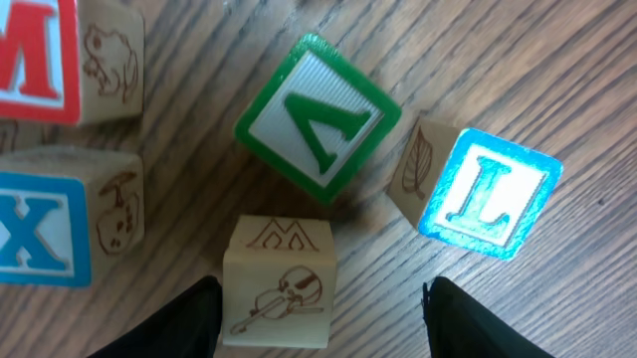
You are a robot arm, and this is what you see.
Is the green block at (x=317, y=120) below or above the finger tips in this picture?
The green block at (x=317, y=120) appears above the finger tips in the picture.

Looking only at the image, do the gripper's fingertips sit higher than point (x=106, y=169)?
No.

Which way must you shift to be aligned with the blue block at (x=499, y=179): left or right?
I'm going with right.

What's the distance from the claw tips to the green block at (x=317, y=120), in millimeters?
My estimate: 52 mm.

